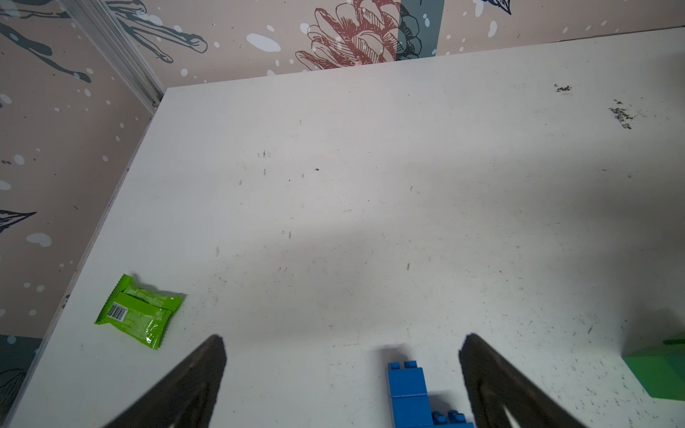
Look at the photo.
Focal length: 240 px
The left-right offset of the flat green packet with respect to the end effector is 9.0 inches to the left.
The approach-axis offset between the TCP and the flat green packet is 5.3 inches.
